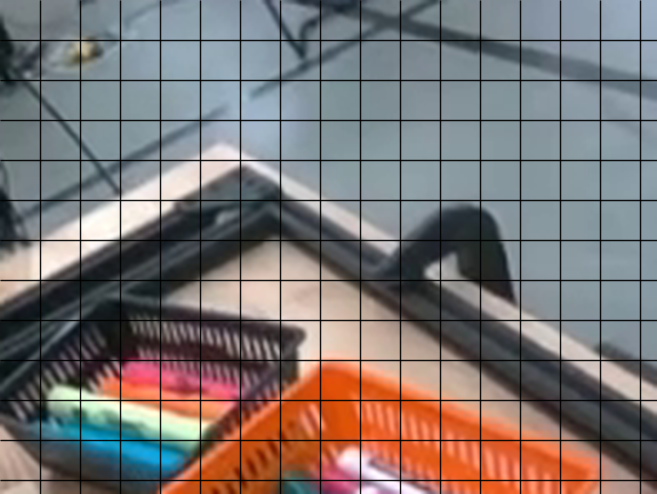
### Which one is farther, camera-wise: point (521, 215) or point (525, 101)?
Point (525, 101)

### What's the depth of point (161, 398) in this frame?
1.9 ft

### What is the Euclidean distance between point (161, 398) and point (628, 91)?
7.7 ft

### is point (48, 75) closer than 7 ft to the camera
No

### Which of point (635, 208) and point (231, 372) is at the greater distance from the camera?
Point (635, 208)

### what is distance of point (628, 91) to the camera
9.0 ft

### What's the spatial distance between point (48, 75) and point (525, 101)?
6.7 ft

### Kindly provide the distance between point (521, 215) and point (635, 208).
0.7 ft

